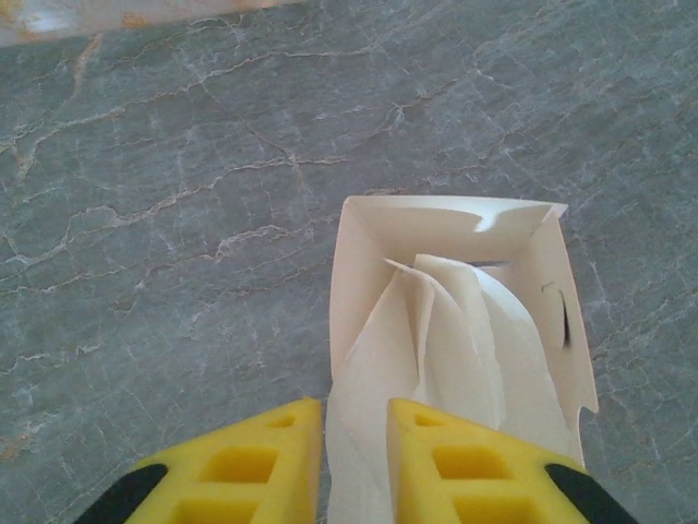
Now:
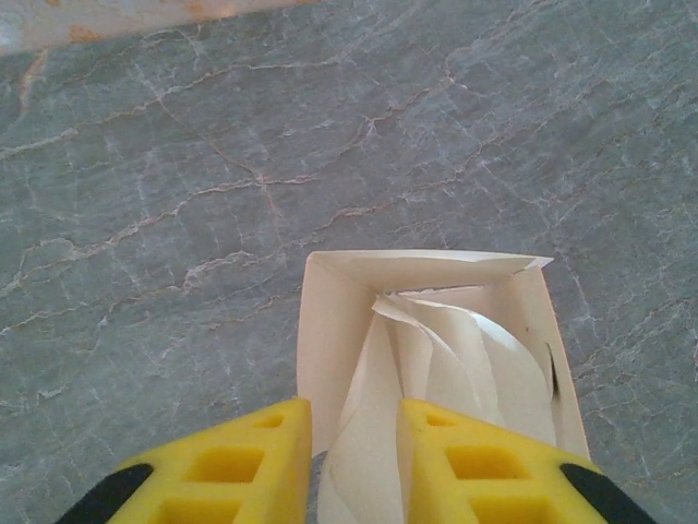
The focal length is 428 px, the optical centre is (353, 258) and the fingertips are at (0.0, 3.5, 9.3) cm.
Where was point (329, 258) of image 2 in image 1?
[361, 205]
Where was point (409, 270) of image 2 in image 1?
[431, 228]
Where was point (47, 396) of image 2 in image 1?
[86, 351]
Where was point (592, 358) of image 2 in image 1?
[606, 342]
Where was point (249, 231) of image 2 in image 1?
[279, 207]
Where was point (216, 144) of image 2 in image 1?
[252, 125]
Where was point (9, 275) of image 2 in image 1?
[56, 238]
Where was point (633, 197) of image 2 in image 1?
[652, 188]
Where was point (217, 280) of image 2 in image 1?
[248, 251]
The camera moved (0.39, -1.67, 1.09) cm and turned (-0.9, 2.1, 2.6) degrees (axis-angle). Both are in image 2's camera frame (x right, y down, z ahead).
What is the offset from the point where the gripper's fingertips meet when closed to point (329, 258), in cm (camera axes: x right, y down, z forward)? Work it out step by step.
In image 1: (361, 205)
Lens distortion: small
Corrected for the turn = (361, 205) rotated by (0.9, -2.1, -2.6) degrees = (343, 198)
Parallax in y = 198 − 258 = -60 px
Pixels from centre = 198 − 258 = -60 px
Depth = (focal length × move down − pixels from centre × move ahead) / parallax = (428 × (-1.67) − (-60) × 1.09) / (-60) = (-714.76 − (-65.4)) / (-60) = -649.36 / (-60) = 10.8 cm
Right of the camera = (x − centre x) × depth / focal length = (329 − 353) × 10.8 / 428 = -0.6 cm
Down from the camera = (y − centre y) × depth / focal length = (258 − 258) × 10.8 / 428 = 0.0 cm
Offset = (right, down, depth) − fingertips = (-0.6, 0.0, 10.8) − (0.0, 3.5, 9.3) = (-0.6, -3.5, 1.5) cm
Is that point where the fingertips would close? no
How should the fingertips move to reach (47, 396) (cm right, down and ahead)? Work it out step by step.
In image 1: (86, 351)
Lens distortion: small
Corrected for the turn = (86, 351) rotated by (0.9, -2.1, -2.6) degrees = (69, 359)
Parallax in y = 359 − 396 = -37 px
Pixels from centre = 359 − 258 = 101 px
Depth = (focal length × move down − pixels from centre × move ahead) / parallax = (428 × (-1.67) − 101 × 1.09) / (-37) = (-714.76 − 110.09) / (-37) = -824.85 / (-37) = 22.3 cm
Right of the camera ≈ -16.2 cm
Down from the camera ≈ 7.3 cm
Offset = (right, down, depth) − fingertips = (-16.2, 7.3, 22.3) − (0.0, 3.5, 9.3) = (-16.2, 3.8, 13.0) cm
Is that point where the fingertips would close? no
